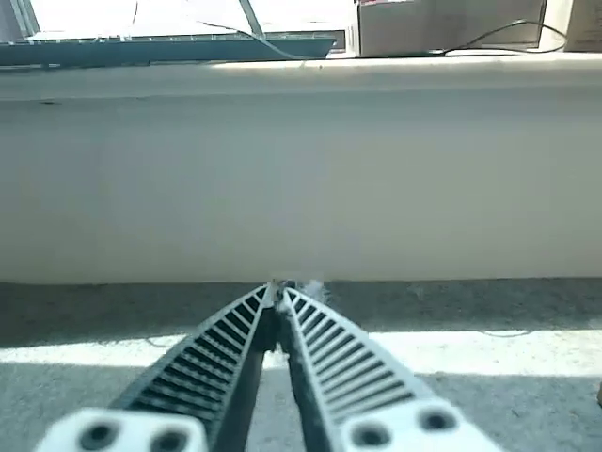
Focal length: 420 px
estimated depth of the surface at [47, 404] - 37.4cm
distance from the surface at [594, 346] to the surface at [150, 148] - 51.3cm
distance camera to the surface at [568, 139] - 47.5cm
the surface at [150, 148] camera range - 49.4cm
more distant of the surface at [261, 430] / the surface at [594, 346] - the surface at [594, 346]
